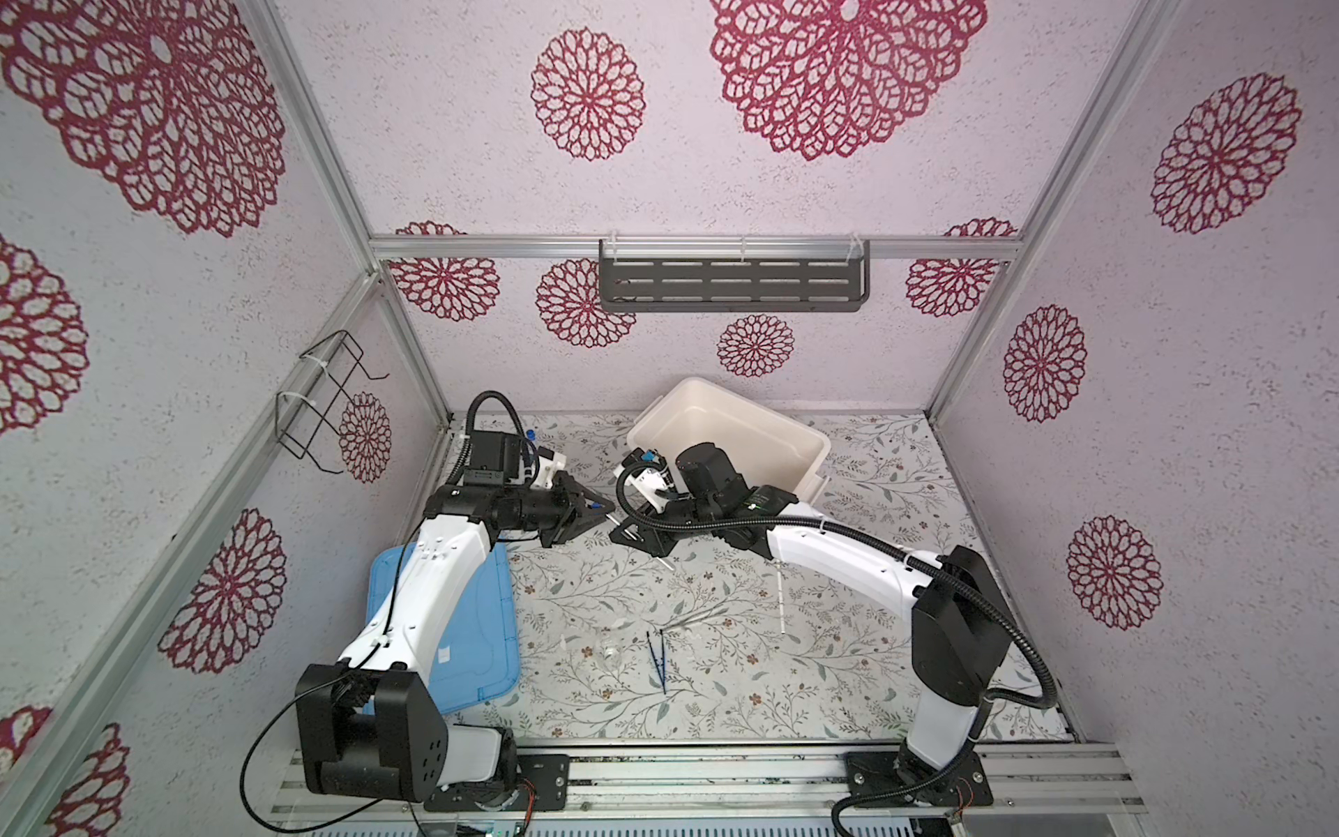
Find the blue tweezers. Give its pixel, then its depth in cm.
(660, 660), 86.8 cm
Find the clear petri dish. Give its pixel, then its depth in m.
(610, 653), 0.878 m
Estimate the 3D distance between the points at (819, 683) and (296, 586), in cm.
83.2
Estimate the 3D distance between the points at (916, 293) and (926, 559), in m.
0.742
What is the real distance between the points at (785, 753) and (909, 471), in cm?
64.6
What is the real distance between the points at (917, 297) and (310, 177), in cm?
111.0
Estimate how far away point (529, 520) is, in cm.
68.2
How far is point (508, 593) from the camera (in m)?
0.954
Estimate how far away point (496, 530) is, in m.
0.600
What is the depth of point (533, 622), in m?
0.916
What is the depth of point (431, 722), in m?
0.444
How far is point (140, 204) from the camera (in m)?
0.551
